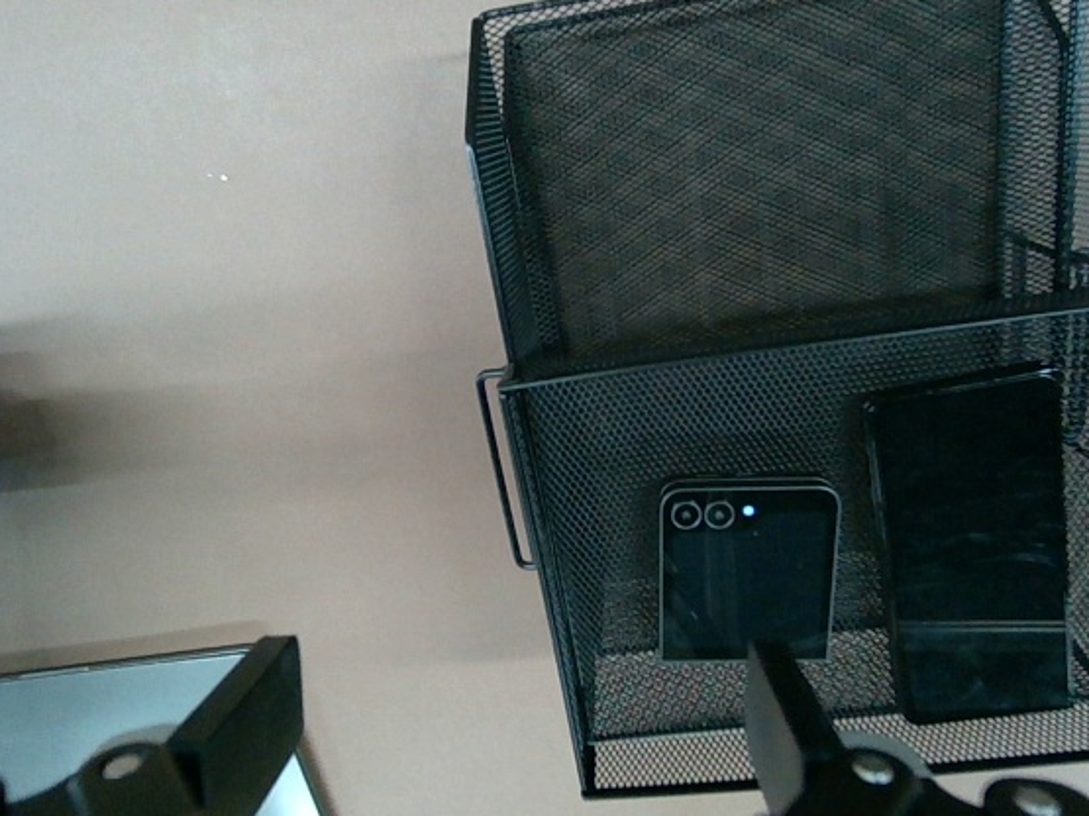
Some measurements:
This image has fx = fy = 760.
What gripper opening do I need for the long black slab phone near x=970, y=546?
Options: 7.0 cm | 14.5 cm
7.0 cm
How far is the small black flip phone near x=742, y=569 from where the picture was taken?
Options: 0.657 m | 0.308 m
0.308 m
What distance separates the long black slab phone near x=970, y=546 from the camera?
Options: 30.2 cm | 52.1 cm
30.2 cm
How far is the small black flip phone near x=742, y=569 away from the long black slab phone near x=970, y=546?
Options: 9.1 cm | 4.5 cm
9.1 cm
